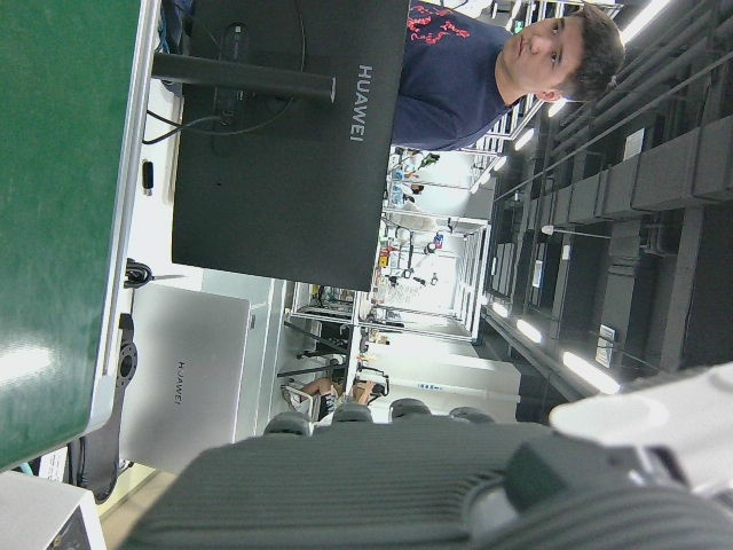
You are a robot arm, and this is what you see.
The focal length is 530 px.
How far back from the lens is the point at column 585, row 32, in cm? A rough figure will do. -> 102
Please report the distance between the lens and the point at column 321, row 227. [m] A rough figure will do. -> 0.79
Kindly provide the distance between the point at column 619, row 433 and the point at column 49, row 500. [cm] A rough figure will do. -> 48
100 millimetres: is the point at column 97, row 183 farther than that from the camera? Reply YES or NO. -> YES
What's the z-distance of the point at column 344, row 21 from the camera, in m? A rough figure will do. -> 0.75
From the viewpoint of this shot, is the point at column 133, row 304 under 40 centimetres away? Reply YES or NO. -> NO
